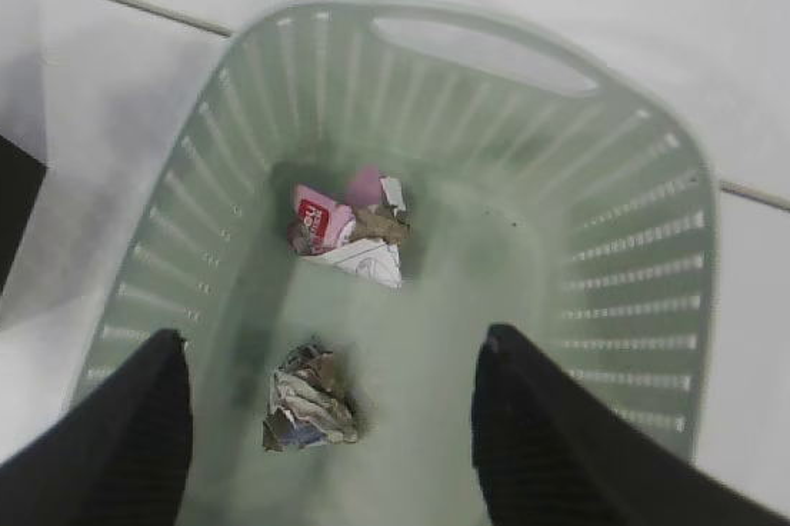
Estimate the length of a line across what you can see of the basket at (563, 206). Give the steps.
True size ≈ 16.2 cm
Opposite edges: (116, 284), (713, 284)
Apparent size = 713 - 116 = 597 px
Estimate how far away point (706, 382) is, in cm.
18.4
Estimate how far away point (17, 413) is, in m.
0.264
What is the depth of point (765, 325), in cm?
28.0
